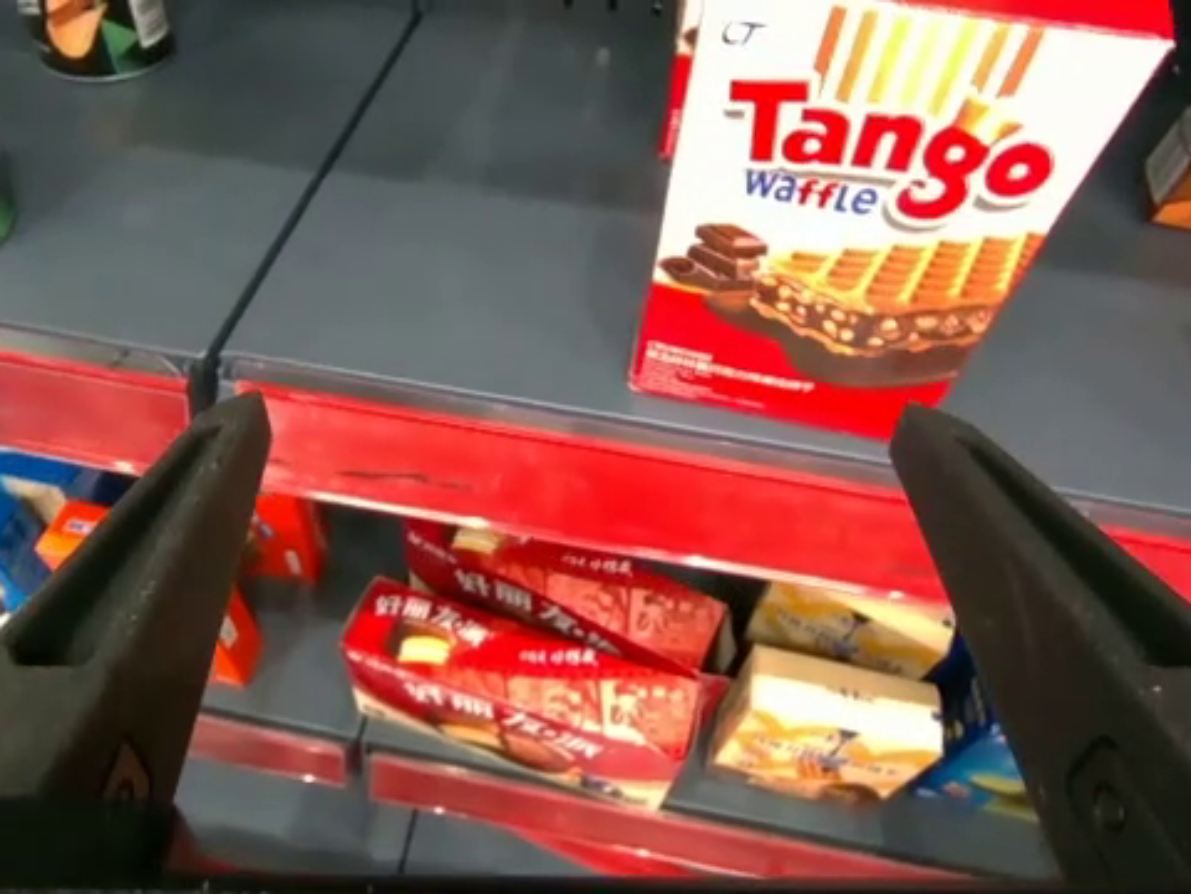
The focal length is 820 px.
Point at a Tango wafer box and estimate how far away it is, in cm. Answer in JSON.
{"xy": [899, 125], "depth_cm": 19.8}
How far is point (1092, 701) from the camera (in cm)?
8.0
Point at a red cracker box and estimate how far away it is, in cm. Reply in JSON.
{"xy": [465, 674], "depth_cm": 56.1}
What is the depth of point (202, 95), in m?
0.406
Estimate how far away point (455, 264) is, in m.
0.335
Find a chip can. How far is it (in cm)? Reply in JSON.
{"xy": [105, 40], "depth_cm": 39.6}
